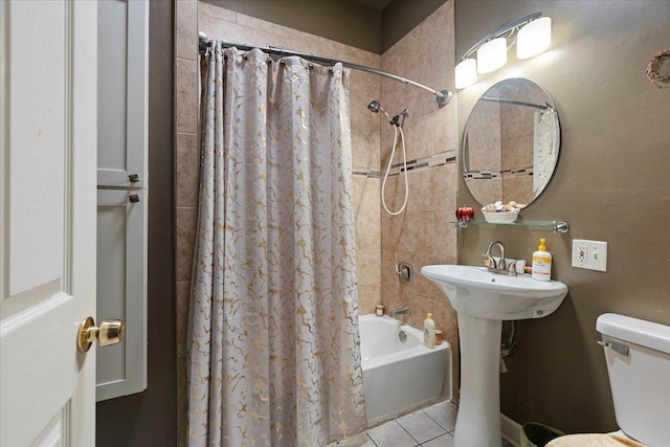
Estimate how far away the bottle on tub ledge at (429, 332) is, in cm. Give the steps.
Opposite edges: (429, 312), (429, 348)
Real span ≈ 22.2 cm
Span in pixels = 348 - 312 = 36 px
Focal length ≈ 290 px
Distance from the camera = focal length × real span / span in pixels = 290 × 22.2 / 36 = 178.8 cm
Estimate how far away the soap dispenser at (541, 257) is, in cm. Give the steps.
Opposite edges: (542, 238), (541, 280)
Real span ≈ 18.8 cm
Span in pixels = √((542 - 541)² + (280 - 238)²) = 42 px
Distance from the camera = focal length × real span / span in pixels = 290 × 18.8 / 42 = 129.8 cm
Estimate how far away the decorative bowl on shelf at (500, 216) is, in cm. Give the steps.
Opposite edges: (483, 216), (517, 217)
Real span ≈ 17.4 cm
Span in pixels = √((517 - 483)² + (217 - 216)²) = 34 px
Distance from the camera = focal length × real span / span in pixels = 290 × 17.4 / 34 = 148.4 cm
